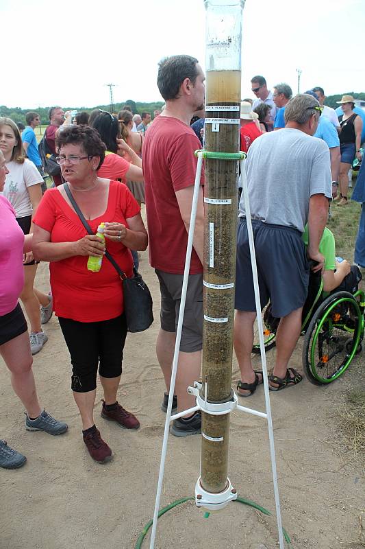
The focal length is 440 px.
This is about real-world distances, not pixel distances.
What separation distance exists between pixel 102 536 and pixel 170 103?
2.21 meters

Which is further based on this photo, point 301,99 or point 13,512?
point 301,99

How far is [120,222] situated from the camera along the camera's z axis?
238 cm

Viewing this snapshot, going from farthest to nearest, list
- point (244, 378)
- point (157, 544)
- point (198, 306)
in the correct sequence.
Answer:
1. point (244, 378)
2. point (198, 306)
3. point (157, 544)

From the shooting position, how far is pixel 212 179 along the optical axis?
1.42m

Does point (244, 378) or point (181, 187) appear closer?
point (181, 187)

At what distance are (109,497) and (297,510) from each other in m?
0.98

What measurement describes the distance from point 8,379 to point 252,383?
191 centimetres

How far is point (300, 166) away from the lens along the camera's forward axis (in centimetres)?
271

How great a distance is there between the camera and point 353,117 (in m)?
8.79

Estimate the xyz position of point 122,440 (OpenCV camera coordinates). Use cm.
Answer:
(-38, 104, 278)

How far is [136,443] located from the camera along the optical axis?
2.74m

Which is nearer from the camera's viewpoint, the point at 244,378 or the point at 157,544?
the point at 157,544

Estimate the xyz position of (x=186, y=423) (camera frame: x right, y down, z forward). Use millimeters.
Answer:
(26, 945, 2795)

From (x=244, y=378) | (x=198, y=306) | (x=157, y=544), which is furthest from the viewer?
(x=244, y=378)

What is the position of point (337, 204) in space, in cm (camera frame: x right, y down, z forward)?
(305, -137, 866)

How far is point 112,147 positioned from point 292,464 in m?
2.78

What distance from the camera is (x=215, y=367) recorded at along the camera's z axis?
5.22 feet

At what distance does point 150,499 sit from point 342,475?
3.51ft

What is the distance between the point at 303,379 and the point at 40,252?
2154mm

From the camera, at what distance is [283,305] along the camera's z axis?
2918mm

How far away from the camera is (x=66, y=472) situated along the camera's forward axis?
2535mm

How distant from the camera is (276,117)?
23.8 feet
